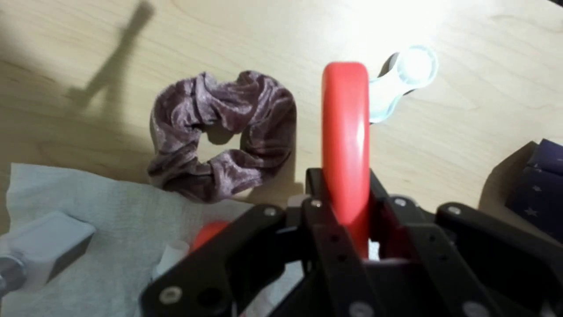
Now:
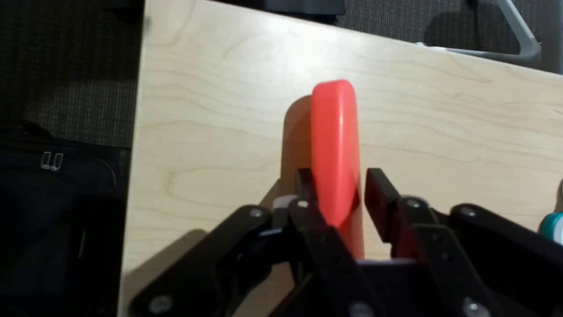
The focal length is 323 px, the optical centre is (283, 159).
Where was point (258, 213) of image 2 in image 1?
on the gripper
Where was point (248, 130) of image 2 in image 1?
out of view
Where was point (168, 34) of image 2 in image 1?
out of view
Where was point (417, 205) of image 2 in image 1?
on the gripper
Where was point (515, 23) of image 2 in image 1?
out of view
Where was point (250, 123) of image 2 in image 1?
out of view
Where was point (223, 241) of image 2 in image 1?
on the gripper
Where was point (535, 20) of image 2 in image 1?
out of view
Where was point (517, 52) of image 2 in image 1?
out of view
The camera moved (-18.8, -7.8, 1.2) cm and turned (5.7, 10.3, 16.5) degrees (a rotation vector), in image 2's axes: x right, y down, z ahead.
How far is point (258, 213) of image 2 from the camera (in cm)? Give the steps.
Match in image 1: it moves with the camera, so can't triangulate
Estimated depth: about 11.8 cm
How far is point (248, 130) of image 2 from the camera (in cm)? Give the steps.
Match in image 1: out of view, so can't triangulate
Estimated depth: about 18.0 cm
